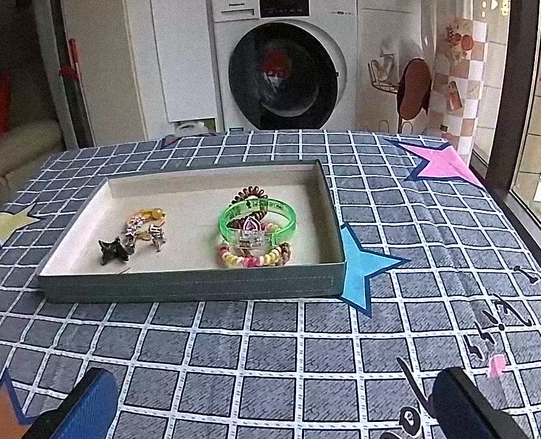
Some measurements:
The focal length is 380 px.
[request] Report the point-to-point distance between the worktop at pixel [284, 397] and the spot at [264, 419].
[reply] 2.2 centimeters
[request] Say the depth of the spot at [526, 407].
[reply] 19.9 centimeters
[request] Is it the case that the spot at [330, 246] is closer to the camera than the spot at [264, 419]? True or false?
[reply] false
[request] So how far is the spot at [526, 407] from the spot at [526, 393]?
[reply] 1.3 centimeters
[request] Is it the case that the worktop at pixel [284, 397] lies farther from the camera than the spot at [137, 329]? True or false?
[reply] false
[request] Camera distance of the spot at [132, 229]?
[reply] 39.3 centimeters
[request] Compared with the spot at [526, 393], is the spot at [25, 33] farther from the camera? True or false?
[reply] true
